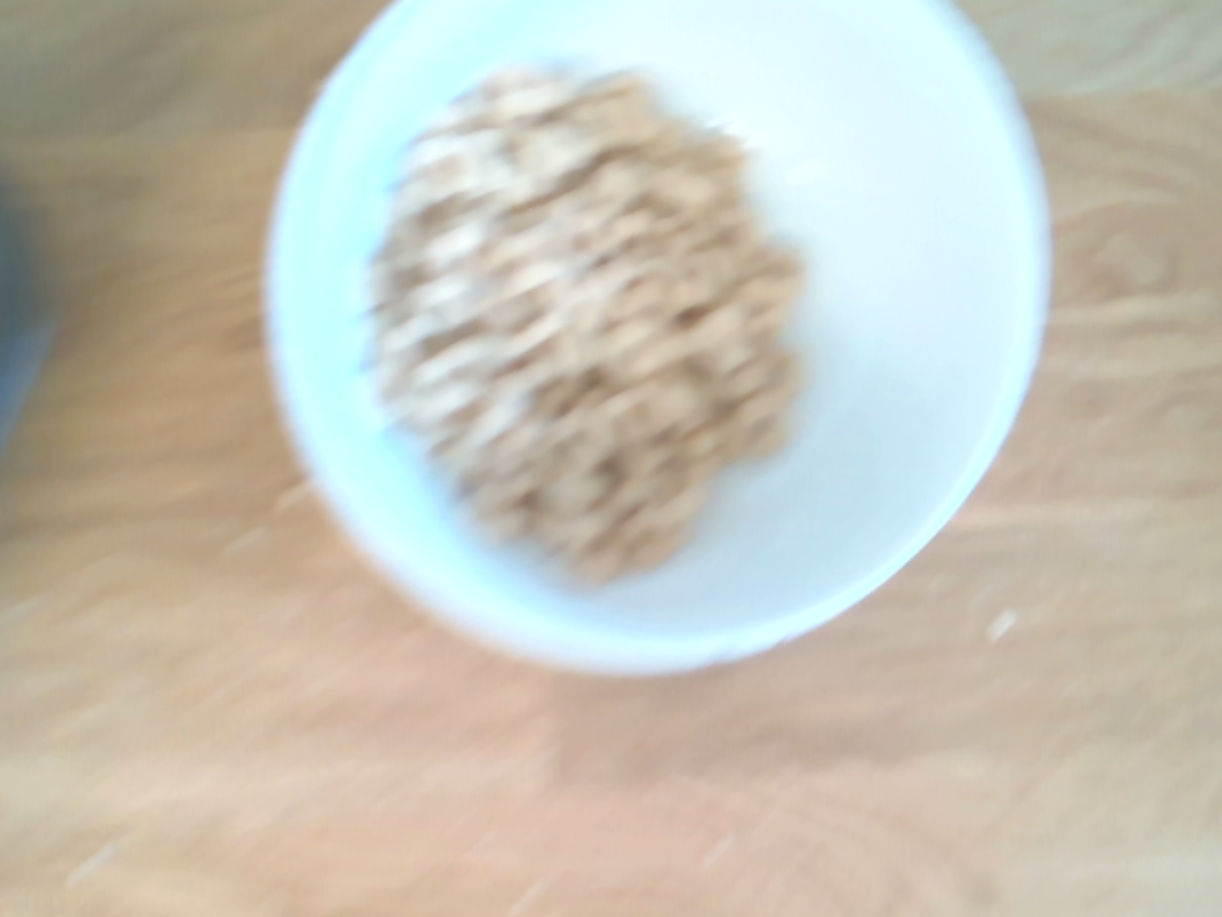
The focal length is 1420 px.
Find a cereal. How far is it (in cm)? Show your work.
Location: (582, 308)
Edge pixels: (440, 120), (719, 473)
Size in the image = √((719 - 440)² + (473 - 120)²) = 450 px
Physical size ≈ 10.2 cm
Depth = focal length · physical size / size in the image = 1420 · 10.2 / 450 = 32.2 cm
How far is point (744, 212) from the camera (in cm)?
33.3
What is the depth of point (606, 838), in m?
0.32
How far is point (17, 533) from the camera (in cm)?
31.4
